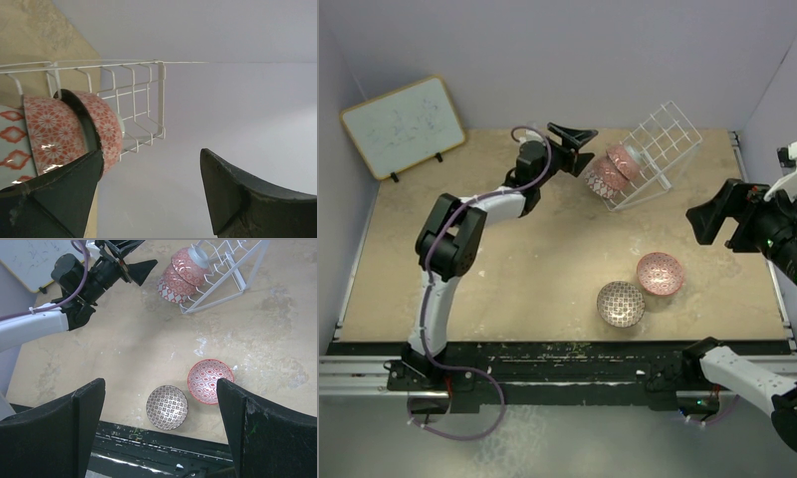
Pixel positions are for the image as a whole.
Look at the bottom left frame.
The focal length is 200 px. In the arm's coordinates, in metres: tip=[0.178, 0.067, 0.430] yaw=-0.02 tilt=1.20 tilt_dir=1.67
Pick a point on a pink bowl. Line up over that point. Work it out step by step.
Pink bowl: at (210, 380)
Where the gripper would land: (206, 408)
Offset right in the picture ≈ 0.019 m
Offset up in the picture ≈ 0.071 m
Picture right, in the arm's axes = (cos(yaw), sin(yaw)) = (cos(-0.02), sin(-0.02)) = (1.000, -0.020)
Picture up, in the arm's axes = (-sin(yaw), cos(yaw)) = (0.020, 1.000)
Move = offset right × picture right + offset up × picture up = 0.019 × (1.000, -0.020) + 0.071 × (0.020, 1.000) = (0.020, 0.071) m
Goal = tip + move = (0.178, 0.067) + (0.020, 0.071) = (0.198, 0.138) m
Distance to move = √(0.020² + 0.071²) = 0.074 m
Already lined up (within 0.02 m)? 0.074 ≥ 0.02, so no
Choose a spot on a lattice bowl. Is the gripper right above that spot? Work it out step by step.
Lattice bowl: at (167, 407)
Where the gripper would land: (206, 408)
Offset right in the picture ≈ -0.100 m
Offset up in the picture ≈ 0.003 m
Picture right, in the arm's axes = (cos(yaw), sin(yaw)) = (cos(-0.02), sin(-0.02)) = (1.000, -0.020)
Picture up, in the arm's axes = (-sin(yaw), cos(yaw)) = (0.020, 1.000)
Move = offset right × picture right + offset up × picture up = -0.100 × (1.000, -0.020) + 0.003 × (0.020, 1.000) = (-0.100, 0.005) m
Goal = tip + move = (0.178, 0.067) + (-0.100, 0.005) = (0.078, 0.072) m
Distance to move = √((-0.100)² + 0.005²) = 0.100 m
Lined up (within 0.02 m)? 0.100 ≥ 0.02, so no
